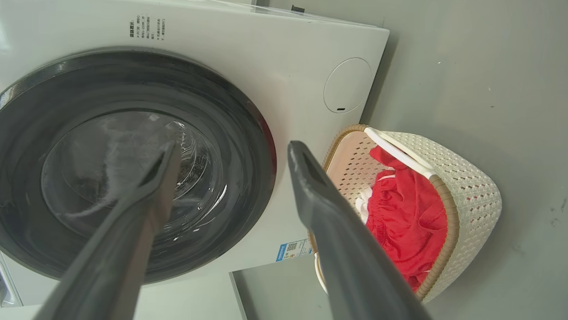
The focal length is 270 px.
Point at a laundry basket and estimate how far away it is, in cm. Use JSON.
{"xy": [468, 191], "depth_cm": 30.6}
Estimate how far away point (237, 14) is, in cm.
38.7
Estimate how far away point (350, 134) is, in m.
0.453
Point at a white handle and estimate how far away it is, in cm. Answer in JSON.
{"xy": [426, 171], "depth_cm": 30.0}
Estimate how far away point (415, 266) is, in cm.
43.9
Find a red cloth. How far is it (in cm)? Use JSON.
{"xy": [406, 224], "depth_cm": 42.4}
